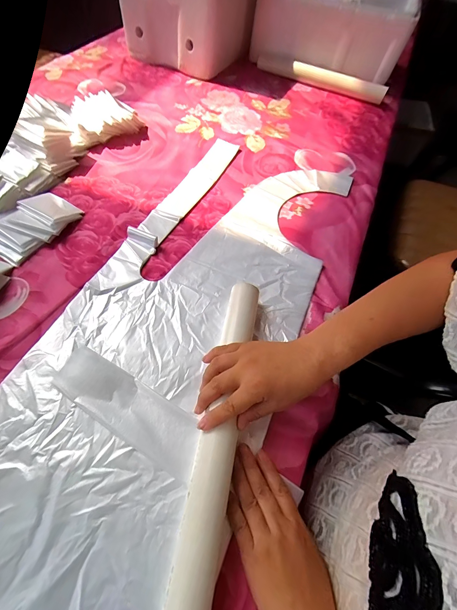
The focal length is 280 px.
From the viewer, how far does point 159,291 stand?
39.9 centimetres

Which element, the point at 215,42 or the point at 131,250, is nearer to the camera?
the point at 131,250

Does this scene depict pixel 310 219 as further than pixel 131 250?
Yes

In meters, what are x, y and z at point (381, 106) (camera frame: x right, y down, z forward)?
(0.387, -0.514, 0.748)

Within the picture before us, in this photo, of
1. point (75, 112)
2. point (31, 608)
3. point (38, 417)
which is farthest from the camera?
point (75, 112)

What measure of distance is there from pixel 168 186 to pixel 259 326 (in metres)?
0.325

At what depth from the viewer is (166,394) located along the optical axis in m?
0.333

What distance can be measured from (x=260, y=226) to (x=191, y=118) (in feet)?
1.194

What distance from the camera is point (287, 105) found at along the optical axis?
27.31 inches

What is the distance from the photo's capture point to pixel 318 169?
0.588 metres

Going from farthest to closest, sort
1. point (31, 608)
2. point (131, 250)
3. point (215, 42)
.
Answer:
point (215, 42), point (131, 250), point (31, 608)

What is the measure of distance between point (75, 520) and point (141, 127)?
68.3 cm

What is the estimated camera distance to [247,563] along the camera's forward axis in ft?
0.862

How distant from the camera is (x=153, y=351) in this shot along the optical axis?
1.167 feet

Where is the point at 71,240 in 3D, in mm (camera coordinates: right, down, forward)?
(-259, -108, 427)

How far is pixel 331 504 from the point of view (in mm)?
334

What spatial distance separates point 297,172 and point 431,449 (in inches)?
19.95

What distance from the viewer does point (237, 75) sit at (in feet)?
2.466

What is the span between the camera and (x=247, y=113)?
667 millimetres

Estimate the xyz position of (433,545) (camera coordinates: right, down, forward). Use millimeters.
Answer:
(123, 146, 190)

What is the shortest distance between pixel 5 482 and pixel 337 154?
0.767 meters

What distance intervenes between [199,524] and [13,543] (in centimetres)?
17.6

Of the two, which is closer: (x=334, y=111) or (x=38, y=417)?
(x=38, y=417)
